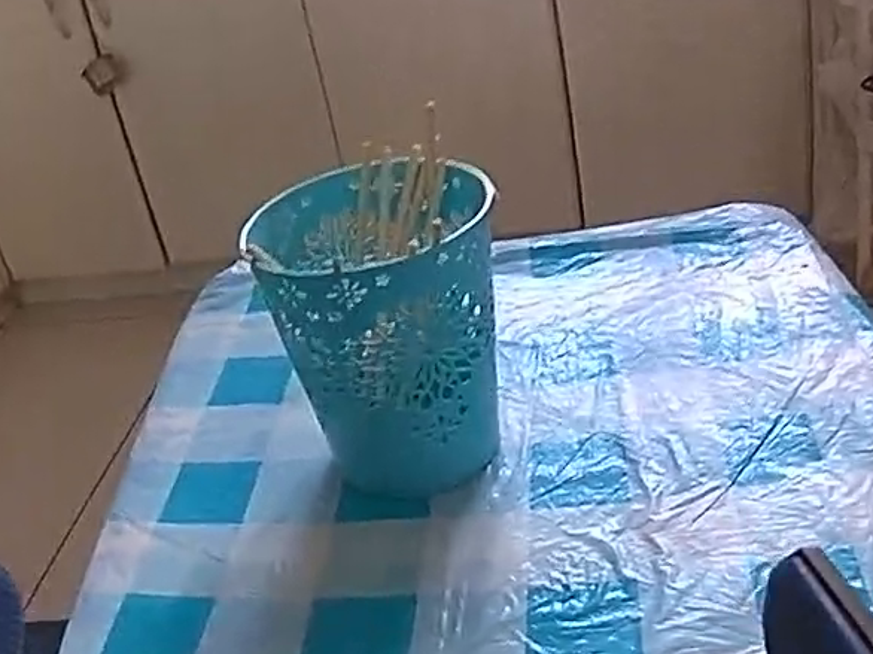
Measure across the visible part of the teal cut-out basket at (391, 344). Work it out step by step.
Physical size ≈ 11.2 cm
Edges: (280, 334), (494, 329)
Apparent size = √((494 - 280)² + (334 - 329)²) = 214 px
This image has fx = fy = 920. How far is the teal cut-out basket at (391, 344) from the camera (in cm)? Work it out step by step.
Distance = focal length · physical size / apparent size = 920 · 11.2 / 214 = 48.1 cm
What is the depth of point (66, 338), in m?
1.628
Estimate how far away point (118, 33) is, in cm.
139.6
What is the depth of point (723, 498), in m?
0.461
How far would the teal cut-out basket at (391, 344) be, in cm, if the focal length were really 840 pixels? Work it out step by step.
Distance = focal length · physical size / apparent size = 840 · 11.2 / 214 = 44.0 cm
